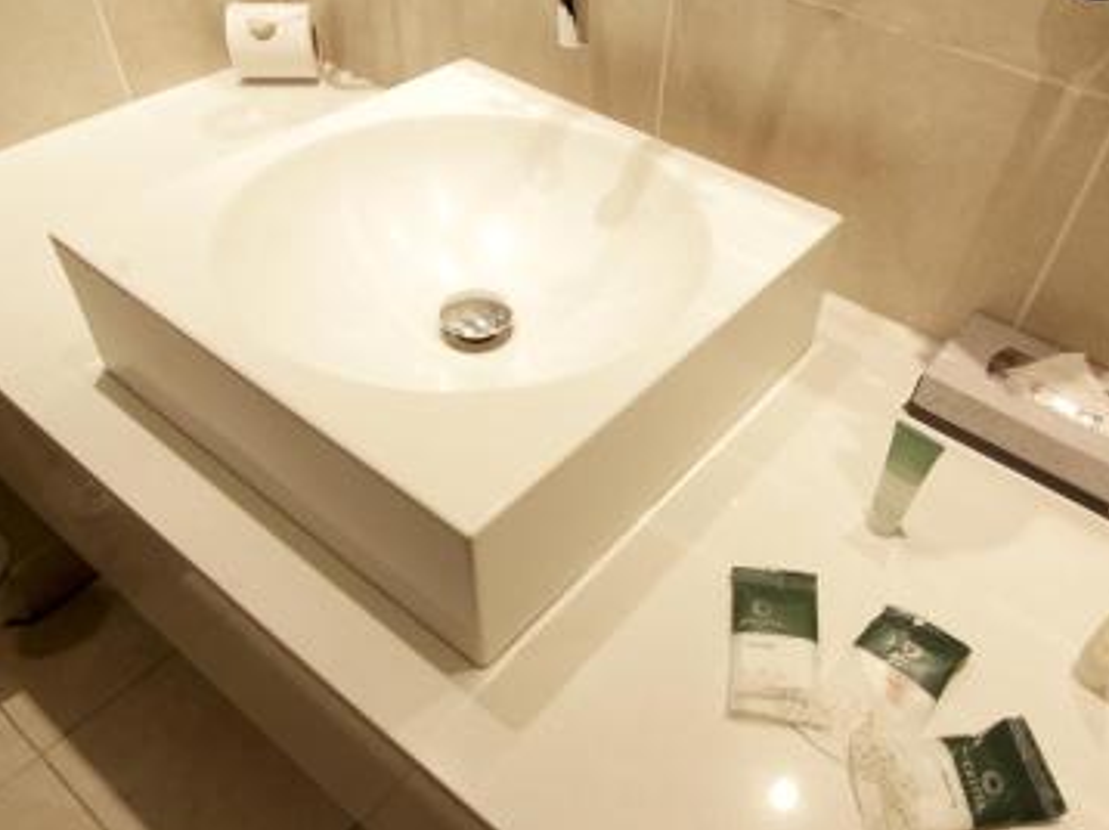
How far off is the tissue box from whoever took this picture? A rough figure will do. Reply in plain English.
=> It's 32 inches away.
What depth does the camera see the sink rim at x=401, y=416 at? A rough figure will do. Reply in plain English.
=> Looks like 26 inches.
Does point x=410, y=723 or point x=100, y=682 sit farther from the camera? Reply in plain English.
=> Point x=100, y=682 is further away.
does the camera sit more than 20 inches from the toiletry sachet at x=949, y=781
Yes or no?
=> yes
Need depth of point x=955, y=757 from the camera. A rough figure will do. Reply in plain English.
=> 26 inches from the camera.
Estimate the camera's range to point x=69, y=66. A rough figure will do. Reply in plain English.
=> Somewhere near 43 inches.
